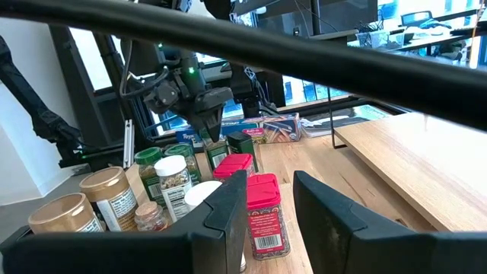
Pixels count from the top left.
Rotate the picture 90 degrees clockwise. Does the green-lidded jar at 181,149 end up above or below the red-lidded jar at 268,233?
above

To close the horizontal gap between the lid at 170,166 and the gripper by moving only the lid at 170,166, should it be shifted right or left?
right

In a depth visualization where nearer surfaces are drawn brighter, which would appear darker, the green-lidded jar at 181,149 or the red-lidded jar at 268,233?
the green-lidded jar

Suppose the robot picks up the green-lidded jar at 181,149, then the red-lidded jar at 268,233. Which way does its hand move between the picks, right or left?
right

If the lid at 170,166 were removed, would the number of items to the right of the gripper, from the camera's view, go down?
no

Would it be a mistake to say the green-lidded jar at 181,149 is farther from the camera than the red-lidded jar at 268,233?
no

